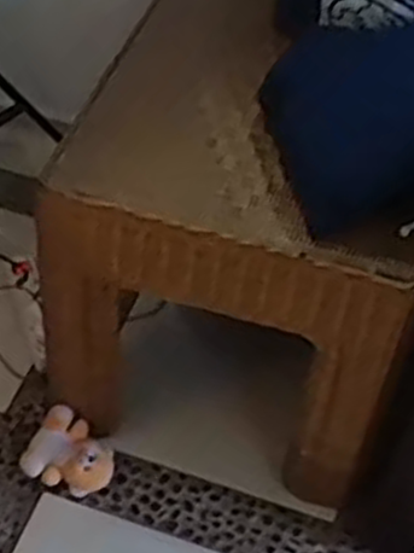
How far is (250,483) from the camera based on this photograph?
1414mm

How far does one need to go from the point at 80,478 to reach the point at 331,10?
2.254 ft

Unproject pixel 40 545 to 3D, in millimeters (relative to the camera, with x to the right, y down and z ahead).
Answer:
(-218, 352, 1227)

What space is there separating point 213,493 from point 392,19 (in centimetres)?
65.3

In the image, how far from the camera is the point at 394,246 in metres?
1.033

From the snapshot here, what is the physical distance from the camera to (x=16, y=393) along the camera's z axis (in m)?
1.408

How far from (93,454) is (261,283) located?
42.6cm

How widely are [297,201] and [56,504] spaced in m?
0.533

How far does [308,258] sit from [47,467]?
51.7cm

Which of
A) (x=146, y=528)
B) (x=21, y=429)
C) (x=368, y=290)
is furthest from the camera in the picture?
(x=21, y=429)

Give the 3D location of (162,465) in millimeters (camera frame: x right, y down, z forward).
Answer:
(-64, 268, 1347)

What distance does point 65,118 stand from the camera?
164.8cm

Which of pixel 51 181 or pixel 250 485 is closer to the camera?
pixel 51 181

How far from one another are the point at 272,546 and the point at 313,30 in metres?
0.660

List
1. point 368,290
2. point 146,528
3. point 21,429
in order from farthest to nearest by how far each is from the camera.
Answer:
point 21,429
point 146,528
point 368,290

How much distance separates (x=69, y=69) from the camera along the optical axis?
1559mm

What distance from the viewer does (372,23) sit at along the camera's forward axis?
1.159 metres

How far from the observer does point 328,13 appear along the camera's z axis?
3.863 ft

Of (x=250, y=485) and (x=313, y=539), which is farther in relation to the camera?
(x=250, y=485)

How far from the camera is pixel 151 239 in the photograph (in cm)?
104.7

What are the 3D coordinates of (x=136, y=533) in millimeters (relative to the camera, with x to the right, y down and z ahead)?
(-93, 340, 1252)

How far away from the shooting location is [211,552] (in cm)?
124.5

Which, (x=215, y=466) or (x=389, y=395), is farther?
(x=215, y=466)
